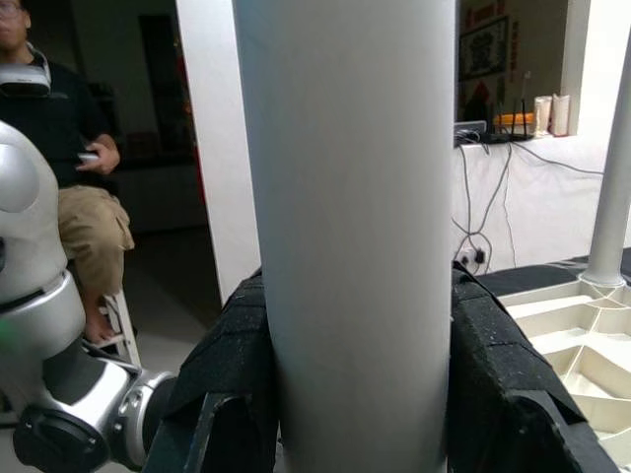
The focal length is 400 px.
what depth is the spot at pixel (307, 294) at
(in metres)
0.061
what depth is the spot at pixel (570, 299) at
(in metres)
0.516
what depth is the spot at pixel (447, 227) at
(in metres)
0.065
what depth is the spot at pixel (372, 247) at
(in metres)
0.057
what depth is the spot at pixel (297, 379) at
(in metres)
0.067
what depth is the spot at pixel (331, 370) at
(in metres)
0.062
